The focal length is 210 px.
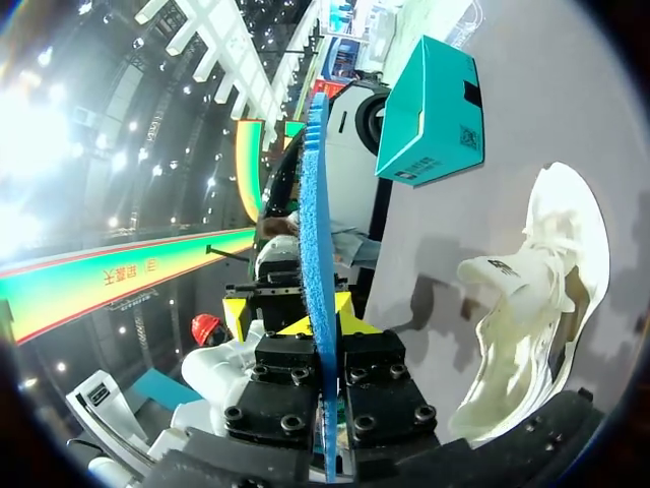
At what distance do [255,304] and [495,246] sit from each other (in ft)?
1.142

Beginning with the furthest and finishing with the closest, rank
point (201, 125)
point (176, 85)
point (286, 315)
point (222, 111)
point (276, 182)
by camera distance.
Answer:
point (222, 111)
point (201, 125)
point (176, 85)
point (276, 182)
point (286, 315)

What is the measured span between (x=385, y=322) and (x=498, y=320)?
0.601 metres

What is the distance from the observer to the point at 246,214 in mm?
6243

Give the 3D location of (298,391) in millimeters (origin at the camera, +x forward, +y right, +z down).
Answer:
(60, -11, 56)

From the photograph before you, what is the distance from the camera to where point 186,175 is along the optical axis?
4.901 m

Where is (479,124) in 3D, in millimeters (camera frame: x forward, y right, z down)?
(302, 291, -212)

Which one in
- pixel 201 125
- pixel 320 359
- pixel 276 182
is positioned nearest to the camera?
pixel 320 359

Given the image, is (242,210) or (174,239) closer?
(174,239)

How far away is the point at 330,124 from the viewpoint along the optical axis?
2.497 meters

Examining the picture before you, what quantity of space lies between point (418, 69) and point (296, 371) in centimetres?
66.3

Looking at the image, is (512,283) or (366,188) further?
(366,188)

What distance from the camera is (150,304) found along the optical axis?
4097mm

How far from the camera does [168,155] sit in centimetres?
414.8

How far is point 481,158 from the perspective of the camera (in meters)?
0.310

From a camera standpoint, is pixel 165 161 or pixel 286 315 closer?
pixel 286 315

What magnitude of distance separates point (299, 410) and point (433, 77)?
0.474 m

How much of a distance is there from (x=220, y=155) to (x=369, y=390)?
7199 millimetres

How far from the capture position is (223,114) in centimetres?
543.4

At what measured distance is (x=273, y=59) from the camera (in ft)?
18.823

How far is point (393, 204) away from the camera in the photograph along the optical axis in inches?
34.78

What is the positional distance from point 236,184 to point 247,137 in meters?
1.501

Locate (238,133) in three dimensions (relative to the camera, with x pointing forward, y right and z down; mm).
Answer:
(5791, -2864, -3134)
